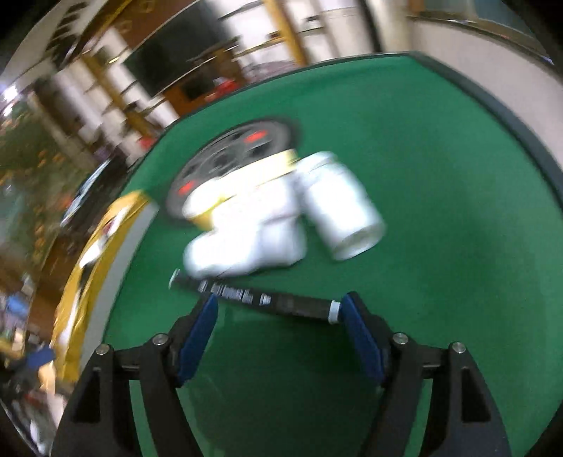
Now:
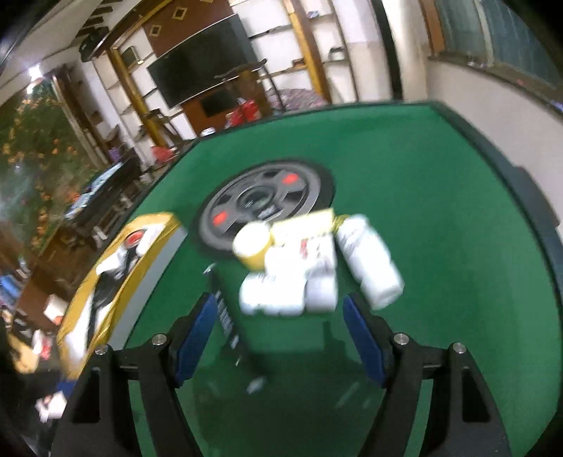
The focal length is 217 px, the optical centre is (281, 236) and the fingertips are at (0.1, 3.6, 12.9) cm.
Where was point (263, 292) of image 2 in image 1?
[213, 251]
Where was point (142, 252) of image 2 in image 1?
[112, 233]
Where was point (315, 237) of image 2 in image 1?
[268, 182]
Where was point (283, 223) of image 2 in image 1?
[233, 173]
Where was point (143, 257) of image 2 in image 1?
[113, 238]
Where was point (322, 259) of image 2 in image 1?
[277, 204]
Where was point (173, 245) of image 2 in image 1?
[142, 222]
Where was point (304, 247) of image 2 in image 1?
[256, 194]
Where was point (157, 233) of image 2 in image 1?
[125, 212]
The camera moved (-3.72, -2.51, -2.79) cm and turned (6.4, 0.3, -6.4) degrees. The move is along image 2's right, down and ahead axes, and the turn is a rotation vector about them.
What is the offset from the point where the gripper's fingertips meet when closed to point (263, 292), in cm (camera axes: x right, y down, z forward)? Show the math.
Same point in image 1: (213, 251)
Lens distortion: small
With the camera's turn undone = (213, 251) rotated by (-6.4, -0.3, 6.4) degrees = (208, 268)
Disparity in x = 208 - 263 = -55 px
Pixels from centre = 208 - 281 = -73 px
Depth = (focal length * move right - pixels from centre * move ahead) / disparity = (217 * (-3.72) - (-73) * (-2.79)) / (-55) = (-807.24 - 203.67) / (-55) = -1010.91 / (-55) = 18.4 cm
Right of the camera ~ -1.5 cm
Down from the camera ~ 4.9 cm
Offset = (right, down, depth) - fingertips = (-1.5, 4.9, 18.4) - (0.1, 3.6, 12.9) = (-1.6, 1.3, 5.5) cm
Between the fingers? no
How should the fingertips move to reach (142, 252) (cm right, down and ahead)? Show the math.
Same point in image 1: (112, 233)
Lens distortion: too large to triangulate
Estimated depth ~ 27.1 cm
Right of the camera ~ -20.3 cm
Down from the camera ~ 2.4 cm
Offset = (right, down, depth) - fingertips = (-20.3, 2.4, 27.1) - (0.1, 3.6, 12.9) = (-20.4, -1.2, 14.2) cm
Between the fingers? no
